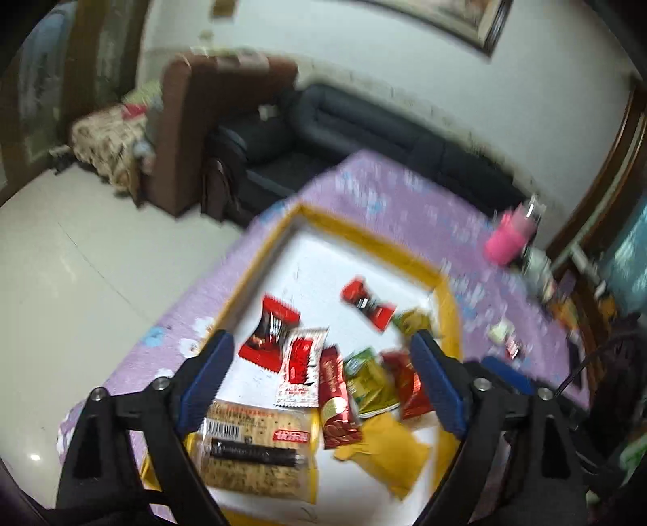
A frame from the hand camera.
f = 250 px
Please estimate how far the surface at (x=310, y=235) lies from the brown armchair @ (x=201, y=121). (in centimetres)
Measured point to point, the surface at (x=310, y=235) and the brown armchair @ (x=201, y=121) are 105.0 cm apart.
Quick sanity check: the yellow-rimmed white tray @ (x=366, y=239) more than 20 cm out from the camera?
yep
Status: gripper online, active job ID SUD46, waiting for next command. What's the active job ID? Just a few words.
Job ID SUD46
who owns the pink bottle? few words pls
Can't tell from the photo.
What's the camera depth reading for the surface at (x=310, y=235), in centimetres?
Measured from the camera, the surface at (x=310, y=235) is 31.2 cm away.
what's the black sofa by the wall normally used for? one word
Sitting
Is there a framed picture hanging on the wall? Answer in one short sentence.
Yes, a framed picture is hanging on the wall.
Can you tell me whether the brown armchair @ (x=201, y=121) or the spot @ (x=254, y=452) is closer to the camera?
From the camera's viewpoint, the closer of the brown armchair @ (x=201, y=121) and the spot @ (x=254, y=452) is the spot @ (x=254, y=452).
